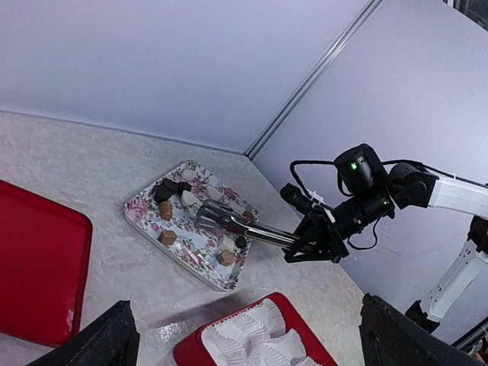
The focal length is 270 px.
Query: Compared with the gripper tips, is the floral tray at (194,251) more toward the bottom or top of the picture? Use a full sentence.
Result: The floral tray at (194,251) is nearer the top of the picture than the gripper tips.
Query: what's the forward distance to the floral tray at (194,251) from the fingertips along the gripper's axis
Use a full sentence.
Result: The floral tray at (194,251) lies ahead of the gripper tips, along the gripper axis, by 10.6 in.
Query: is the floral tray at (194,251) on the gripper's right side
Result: Nope.
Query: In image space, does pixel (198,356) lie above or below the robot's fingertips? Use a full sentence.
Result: In the picture, pixel (198,356) is below the robot's fingertips.
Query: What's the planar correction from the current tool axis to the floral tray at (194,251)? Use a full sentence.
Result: To center the floral tray at (194,251) on the tool axis, the gripper moves 3.2 in to the left and 7.7 in down.
